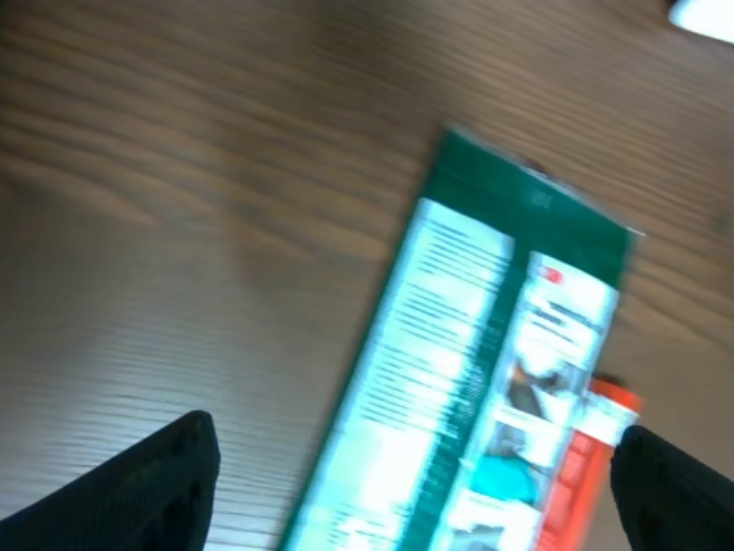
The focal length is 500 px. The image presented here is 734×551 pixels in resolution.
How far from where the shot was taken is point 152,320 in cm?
23.9

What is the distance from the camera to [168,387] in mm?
240

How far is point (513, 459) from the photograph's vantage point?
0.854ft

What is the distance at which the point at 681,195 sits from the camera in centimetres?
31.1

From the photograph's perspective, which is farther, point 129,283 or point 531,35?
point 531,35

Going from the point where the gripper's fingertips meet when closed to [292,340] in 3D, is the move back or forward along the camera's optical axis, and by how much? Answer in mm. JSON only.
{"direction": "forward", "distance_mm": 158}

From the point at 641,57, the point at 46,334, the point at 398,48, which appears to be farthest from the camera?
the point at 641,57

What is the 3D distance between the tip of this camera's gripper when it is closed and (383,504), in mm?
171

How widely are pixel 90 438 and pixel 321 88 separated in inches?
7.80

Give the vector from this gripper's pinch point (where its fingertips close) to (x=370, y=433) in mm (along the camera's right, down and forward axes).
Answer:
(-6, 45, 152)

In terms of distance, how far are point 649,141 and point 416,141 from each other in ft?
0.526

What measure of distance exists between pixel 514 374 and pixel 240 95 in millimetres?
200

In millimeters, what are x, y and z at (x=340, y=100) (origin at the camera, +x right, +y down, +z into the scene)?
(-13, -91, 260)

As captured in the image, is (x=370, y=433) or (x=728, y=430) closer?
(x=370, y=433)

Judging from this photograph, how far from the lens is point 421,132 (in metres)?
0.269

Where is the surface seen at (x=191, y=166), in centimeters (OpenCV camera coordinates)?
(-8.2, -5.2, 24.3)

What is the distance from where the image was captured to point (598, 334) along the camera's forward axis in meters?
0.281

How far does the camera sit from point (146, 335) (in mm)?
238

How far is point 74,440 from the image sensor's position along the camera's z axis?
0.231 meters

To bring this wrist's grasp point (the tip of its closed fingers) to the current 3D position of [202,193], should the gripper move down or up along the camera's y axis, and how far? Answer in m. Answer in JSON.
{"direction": "up", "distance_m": 0.073}

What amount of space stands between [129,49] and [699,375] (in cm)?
38.1

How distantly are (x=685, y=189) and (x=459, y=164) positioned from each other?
6.61 inches

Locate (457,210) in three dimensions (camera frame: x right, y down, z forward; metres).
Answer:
(0.049, -0.035, 0.264)

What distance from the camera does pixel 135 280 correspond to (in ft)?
0.778

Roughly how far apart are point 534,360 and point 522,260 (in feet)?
0.180

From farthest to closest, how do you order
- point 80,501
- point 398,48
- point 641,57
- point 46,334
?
point 641,57 > point 398,48 > point 46,334 > point 80,501

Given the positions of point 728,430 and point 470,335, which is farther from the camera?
point 728,430
